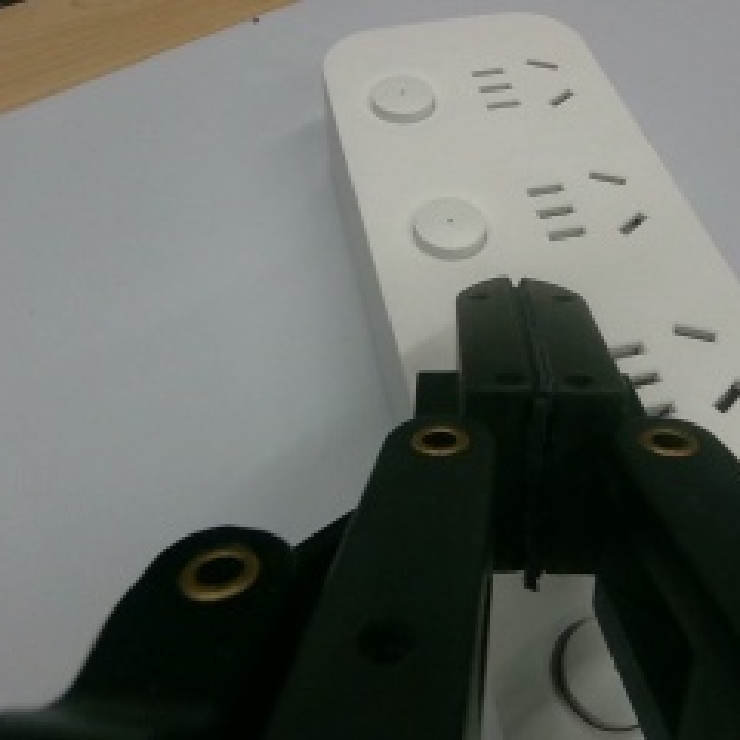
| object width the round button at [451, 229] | 1.4cm. |
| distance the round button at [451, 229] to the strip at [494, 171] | 2.2cm. |
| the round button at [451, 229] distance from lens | 13.2cm. |
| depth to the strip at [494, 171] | 14.4cm. |
